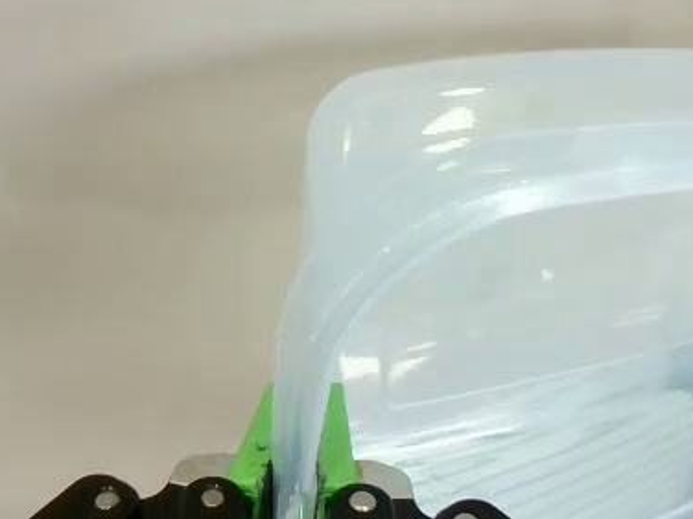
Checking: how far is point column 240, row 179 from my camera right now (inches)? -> About 13.2 in
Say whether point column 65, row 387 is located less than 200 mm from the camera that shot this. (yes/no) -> No
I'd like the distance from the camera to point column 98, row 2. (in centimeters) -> About 27.8 cm
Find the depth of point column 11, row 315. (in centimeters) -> About 32.1 cm
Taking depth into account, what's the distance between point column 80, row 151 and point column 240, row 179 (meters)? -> About 0.082 m
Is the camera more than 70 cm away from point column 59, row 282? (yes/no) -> No
